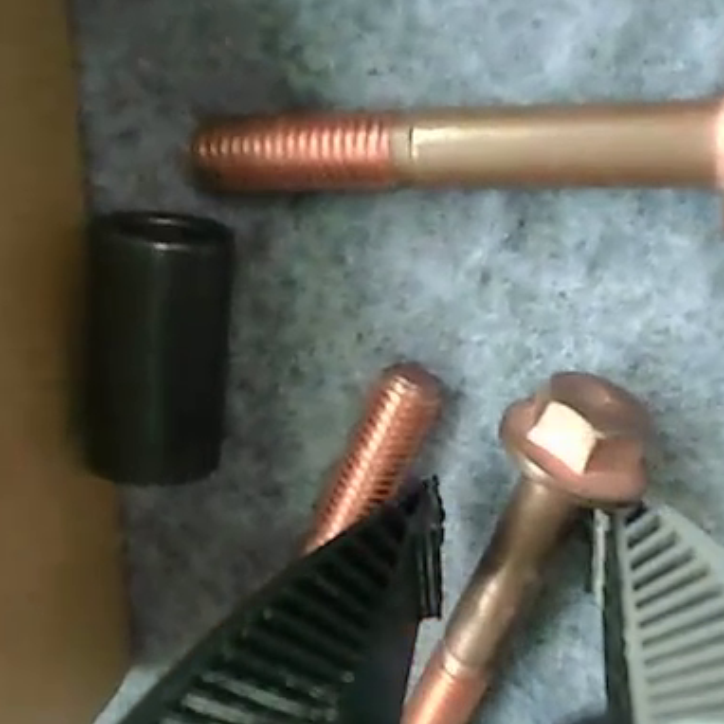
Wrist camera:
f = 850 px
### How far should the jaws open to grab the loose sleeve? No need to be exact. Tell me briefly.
19 millimetres or so.

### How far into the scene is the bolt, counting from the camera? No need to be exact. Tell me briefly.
About 120 millimetres.

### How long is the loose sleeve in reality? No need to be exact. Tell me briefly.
around 37 millimetres

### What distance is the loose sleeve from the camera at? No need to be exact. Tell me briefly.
111 millimetres or so.

